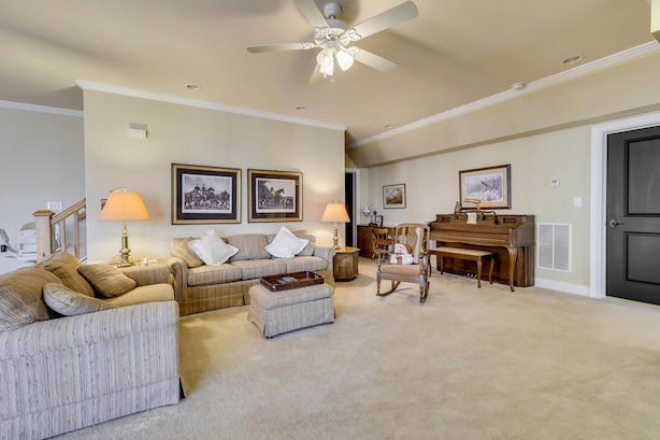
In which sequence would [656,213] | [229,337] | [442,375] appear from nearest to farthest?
1. [442,375]
2. [229,337]
3. [656,213]

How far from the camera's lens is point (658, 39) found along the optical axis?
2109 mm

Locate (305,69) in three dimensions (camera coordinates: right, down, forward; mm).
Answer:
(-259, -1610, 3227)

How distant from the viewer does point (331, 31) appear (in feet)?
7.30

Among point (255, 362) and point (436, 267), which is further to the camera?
point (436, 267)

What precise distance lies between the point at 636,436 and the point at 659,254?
2.92m

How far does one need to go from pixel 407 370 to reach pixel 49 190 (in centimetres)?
550

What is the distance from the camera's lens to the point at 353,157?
738 centimetres

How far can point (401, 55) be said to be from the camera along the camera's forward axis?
3.00 meters

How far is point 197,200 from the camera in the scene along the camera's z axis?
14.0 ft

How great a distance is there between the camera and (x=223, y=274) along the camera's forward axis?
140 inches

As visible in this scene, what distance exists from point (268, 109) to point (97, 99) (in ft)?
6.90

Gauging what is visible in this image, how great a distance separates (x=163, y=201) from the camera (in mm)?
4072

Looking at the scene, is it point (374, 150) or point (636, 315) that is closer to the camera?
point (636, 315)

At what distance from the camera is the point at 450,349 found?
2513 mm

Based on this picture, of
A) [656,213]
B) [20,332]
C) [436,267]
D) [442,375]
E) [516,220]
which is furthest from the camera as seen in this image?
[436,267]

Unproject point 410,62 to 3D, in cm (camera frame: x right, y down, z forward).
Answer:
(83, -163, 314)

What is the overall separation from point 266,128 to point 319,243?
2.11 meters

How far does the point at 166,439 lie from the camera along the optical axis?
1.54m

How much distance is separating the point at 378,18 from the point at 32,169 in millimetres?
5280

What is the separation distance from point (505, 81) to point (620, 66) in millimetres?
1031

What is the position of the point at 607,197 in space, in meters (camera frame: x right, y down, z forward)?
(3.46, -0.28, 3.79)
